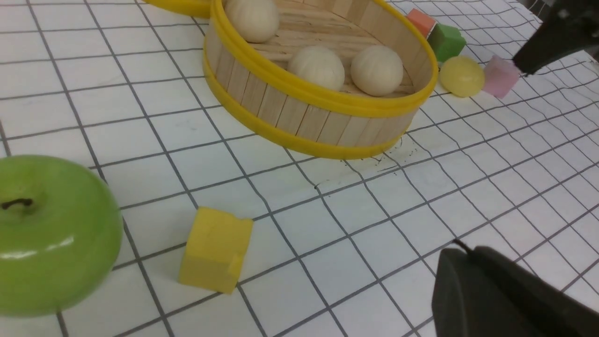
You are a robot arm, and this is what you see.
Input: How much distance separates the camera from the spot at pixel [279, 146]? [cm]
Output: 36.5 cm
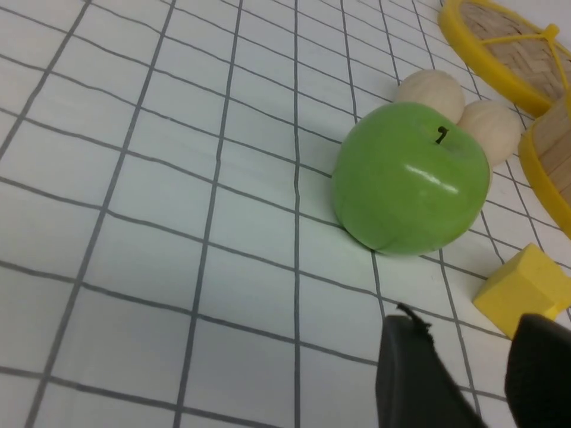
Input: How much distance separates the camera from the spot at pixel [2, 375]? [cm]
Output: 16.6 cm
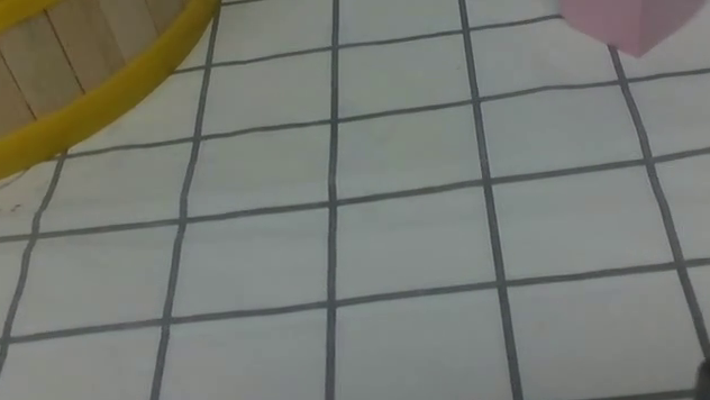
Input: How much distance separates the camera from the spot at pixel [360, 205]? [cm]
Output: 30.9 cm
